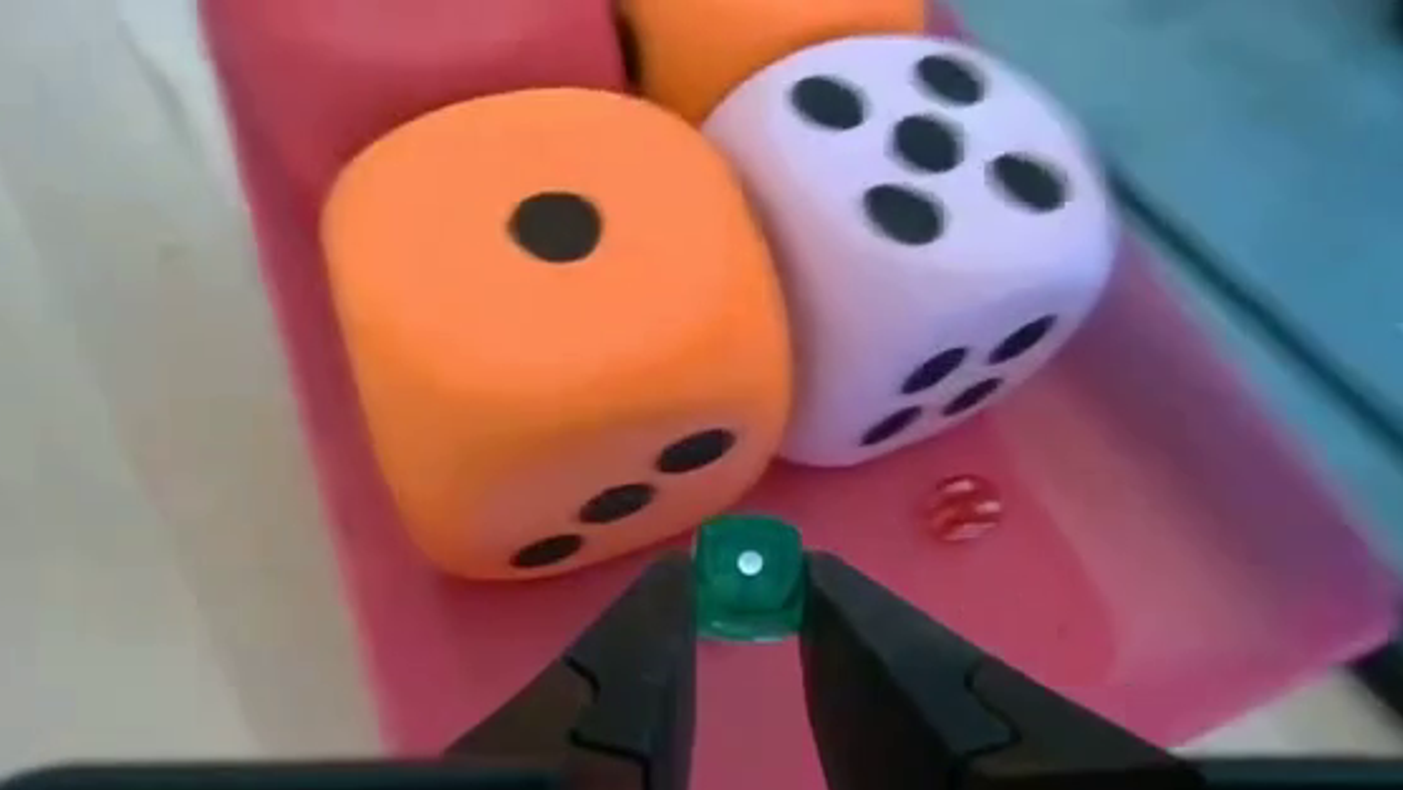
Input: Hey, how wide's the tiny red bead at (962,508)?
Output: 2.2 cm
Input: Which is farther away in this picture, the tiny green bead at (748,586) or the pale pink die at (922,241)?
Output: the pale pink die
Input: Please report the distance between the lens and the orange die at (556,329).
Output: 13.9 cm
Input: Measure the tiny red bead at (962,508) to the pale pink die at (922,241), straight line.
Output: 8.8 cm
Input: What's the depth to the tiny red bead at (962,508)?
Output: 22.1 cm
